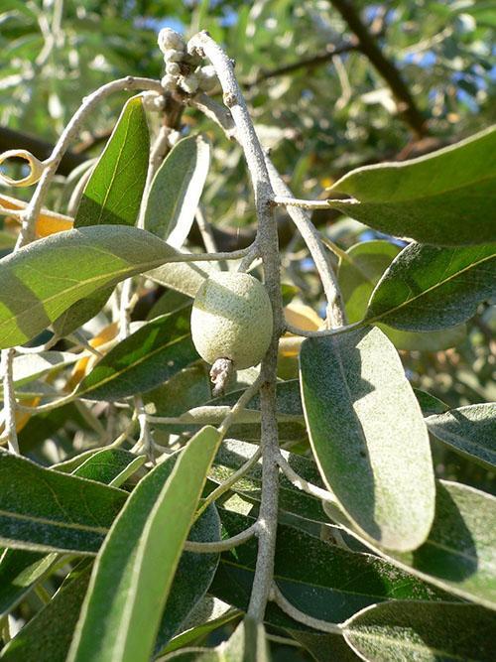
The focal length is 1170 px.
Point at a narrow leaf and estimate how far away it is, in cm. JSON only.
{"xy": [369, 435], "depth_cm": 15.8}
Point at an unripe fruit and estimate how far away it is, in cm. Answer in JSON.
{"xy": [232, 320], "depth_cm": 16.0}
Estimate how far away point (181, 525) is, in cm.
14.3
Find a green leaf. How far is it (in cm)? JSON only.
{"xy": [312, 578], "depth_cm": 16.6}
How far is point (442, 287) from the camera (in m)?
0.184
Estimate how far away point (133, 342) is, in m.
0.216
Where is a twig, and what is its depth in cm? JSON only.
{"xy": [277, 307], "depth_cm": 17.5}
